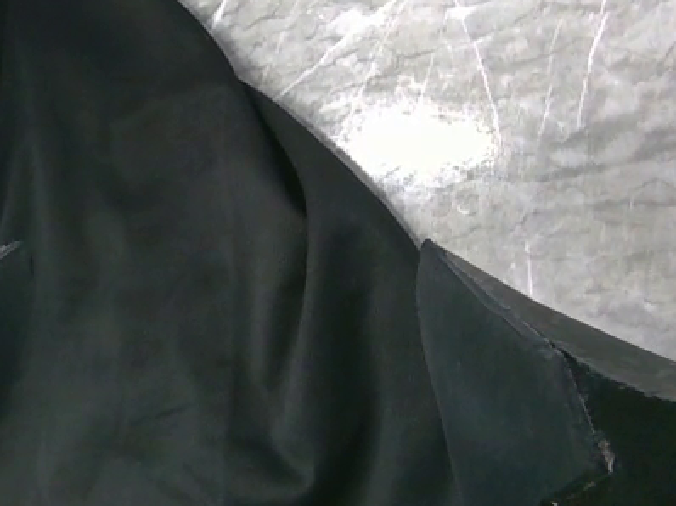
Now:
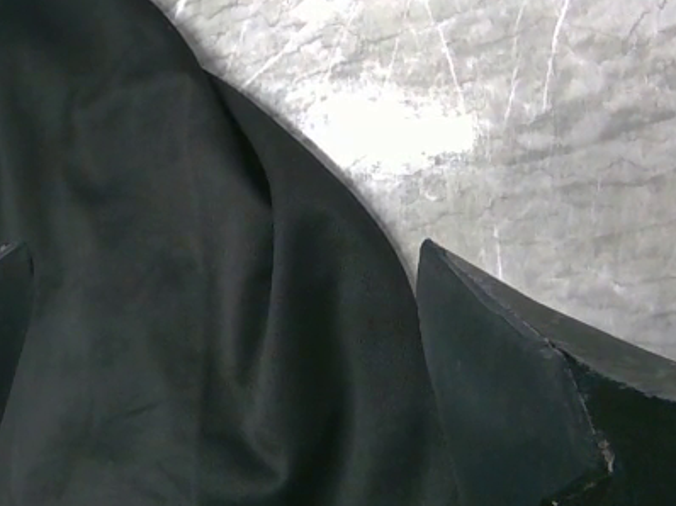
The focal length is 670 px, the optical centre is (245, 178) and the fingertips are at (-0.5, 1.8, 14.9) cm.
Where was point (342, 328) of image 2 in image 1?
[371, 337]
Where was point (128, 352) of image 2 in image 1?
[158, 354]
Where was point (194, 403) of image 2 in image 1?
[223, 407]
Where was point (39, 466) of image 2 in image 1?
[67, 464]
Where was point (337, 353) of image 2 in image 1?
[366, 362]
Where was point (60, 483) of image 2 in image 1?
[87, 482]
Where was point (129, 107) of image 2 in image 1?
[166, 117]
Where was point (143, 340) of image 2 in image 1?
[174, 343]
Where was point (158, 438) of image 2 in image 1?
[186, 441]
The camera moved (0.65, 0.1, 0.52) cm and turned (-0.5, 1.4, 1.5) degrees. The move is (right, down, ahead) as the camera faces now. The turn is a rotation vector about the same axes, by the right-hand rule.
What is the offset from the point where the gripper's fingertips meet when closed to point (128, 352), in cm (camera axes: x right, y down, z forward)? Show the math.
Same point in image 1: (158, 354)
Lens distortion: small
Corrected for the turn = (158, 354) rotated by (0.5, -1.4, -1.5) degrees = (146, 351)
Shift in x = 146 - 128 = 18 px
Pixels from centre = 146 - 245 = -99 px
Depth = (focal length * move right - pixels from centre * move ahead) / shift = (670 * 0.65 - (-99) * 0.52) / 18 = (435.5 - (-51.48)) / 18 = 486.98 / 18 = 27.1 cm
Right of the camera = (x - centre x) * depth / focal length = (128 - 245) * 27.1 / 670 = -4.7 cm
Down from the camera = (y - centre y) * depth / focal length = (352 - 178) * 27.1 / 670 = 7.0 cm
Offset = (right, down, depth) - fingertips = (-4.7, 7.0, 27.1) - (-0.5, 1.8, 14.9) = (-4.2, 5.2, 12.2) cm
If I closed now, would that point be between the fingertips? no
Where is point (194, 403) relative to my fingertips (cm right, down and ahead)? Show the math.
Same point in image 1: (223, 407)
Lens distortion: small
Corrected for the turn = (223, 407) rotated by (0.5, -1.4, -1.5) degrees = (213, 401)
Shift in x = 213 - 194 = 19 px
Pixels from centre = 213 - 245 = -32 px
Depth = (focal length * move right - pixels from centre * move ahead) / shift = (670 * 0.65 - (-32) * 0.52) / 19 = (435.5 - (-16.64)) / 19 = 452.14 / 19 = 23.8 cm
Right of the camera = (x - centre x) * depth / focal length = (194 - 245) * 23.8 / 670 = -1.8 cm
Down from the camera = (y - centre y) * depth / focal length = (403 - 178) * 23.8 / 670 = 8.0 cm
Offset = (right, down, depth) - fingertips = (-1.8, 8.0, 23.8) - (-0.5, 1.8, 14.9) = (-1.3, 6.2, 8.9) cm
If I closed now, would that point be between the fingertips? no
